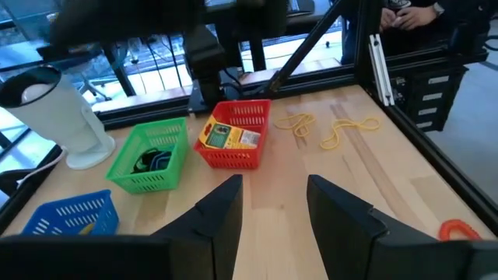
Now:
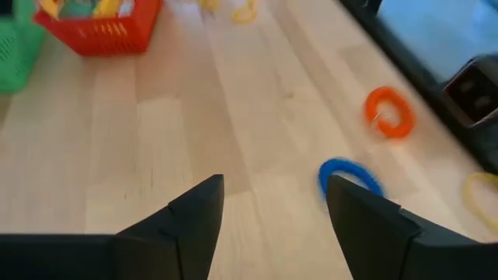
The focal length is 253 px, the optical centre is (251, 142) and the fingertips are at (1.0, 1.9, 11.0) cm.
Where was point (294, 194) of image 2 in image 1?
out of view
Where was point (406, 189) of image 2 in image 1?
out of view
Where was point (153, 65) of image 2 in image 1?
[263, 179]
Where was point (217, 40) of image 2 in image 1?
[310, 163]
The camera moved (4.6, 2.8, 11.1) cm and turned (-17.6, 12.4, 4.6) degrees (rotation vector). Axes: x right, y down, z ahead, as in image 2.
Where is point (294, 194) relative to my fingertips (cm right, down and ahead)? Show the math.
In image 1: out of view, so can't triangulate
Depth by eye ≈ 20.7 cm
Right of the camera = (x - centre x) * depth / focal length = (294 - 251) * 20.7 / 253 = 3.5 cm
Down from the camera = (y - centre y) * depth / focal length = (194 - 142) * 20.7 / 253 = 4.3 cm
From the fingertips = (right, down, depth) - fingertips = (3.5, 4.3, 20.7) - (1.0, 1.9, 11.0) = (2.5, 2.4, 9.7) cm
Would the fingertips close on that exact spot? no
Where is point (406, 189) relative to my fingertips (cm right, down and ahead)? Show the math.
In image 1: out of view, so can't triangulate
Depth by eye ≈ 20.3 cm
Right of the camera ≈ 12.6 cm
Down from the camera ≈ 3.8 cm
From the fingertips = (right, down, depth) - fingertips = (12.6, 3.8, 20.3) - (1.0, 1.9, 11.0) = (11.6, 1.9, 9.3) cm
Would the fingertips close on that exact spot? no
